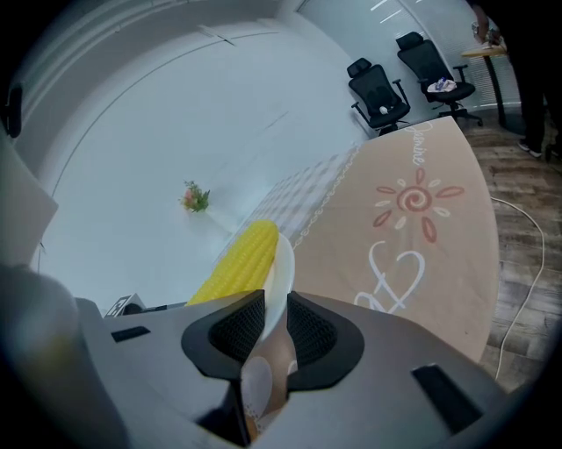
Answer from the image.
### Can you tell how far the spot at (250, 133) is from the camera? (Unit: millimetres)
The spot at (250, 133) lies at roughly 800 millimetres from the camera.

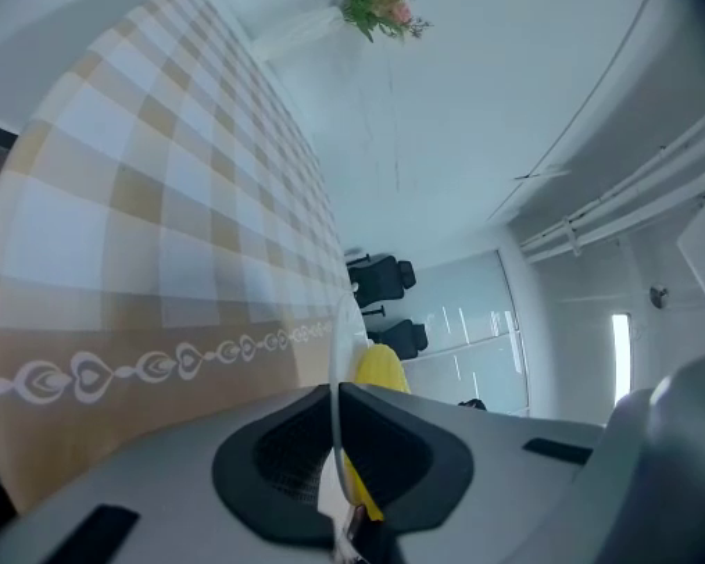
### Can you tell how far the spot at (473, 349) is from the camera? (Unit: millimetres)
The spot at (473, 349) lies at roughly 2421 millimetres from the camera.

